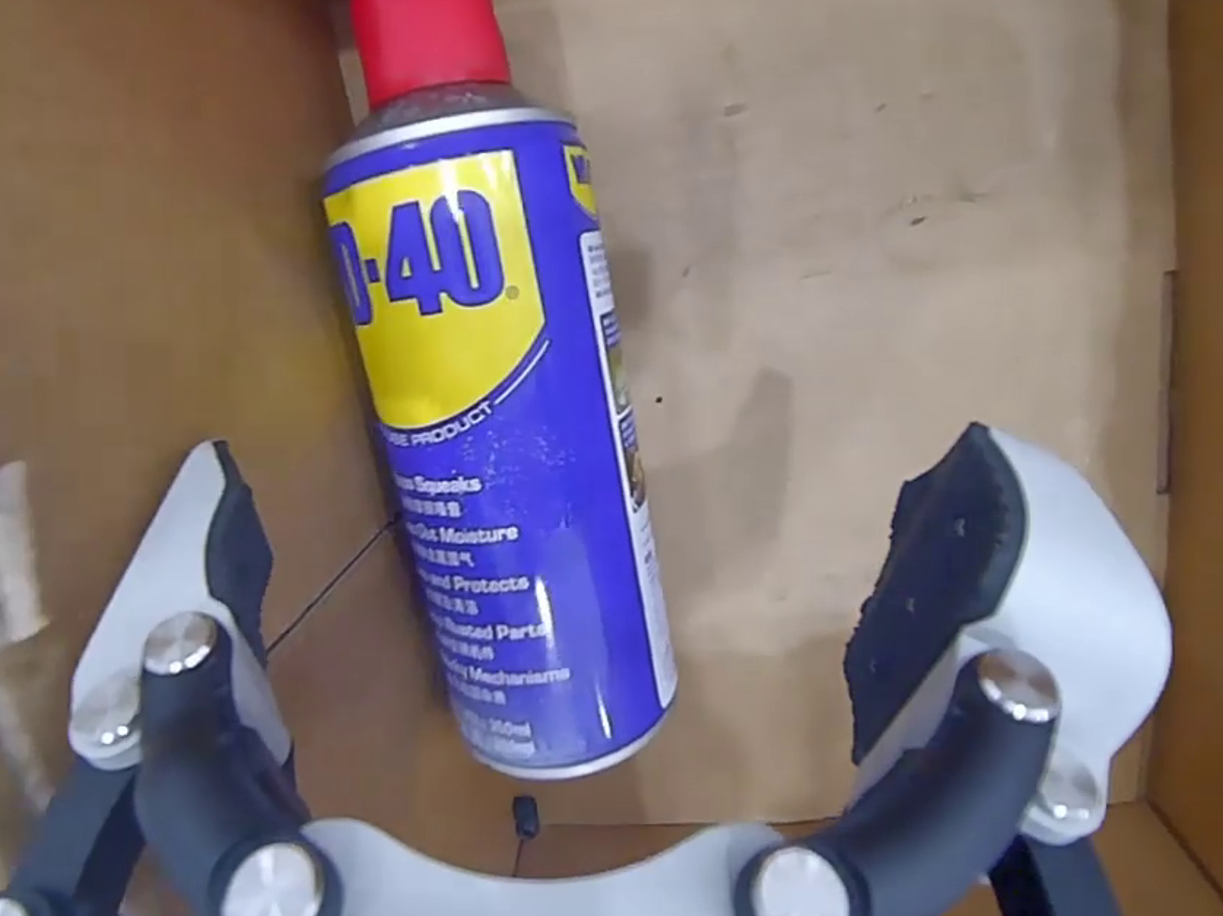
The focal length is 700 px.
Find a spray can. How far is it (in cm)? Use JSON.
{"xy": [458, 191], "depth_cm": 14.6}
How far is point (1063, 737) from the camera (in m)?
0.068
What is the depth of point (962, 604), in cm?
7.5
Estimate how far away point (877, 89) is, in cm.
18.4
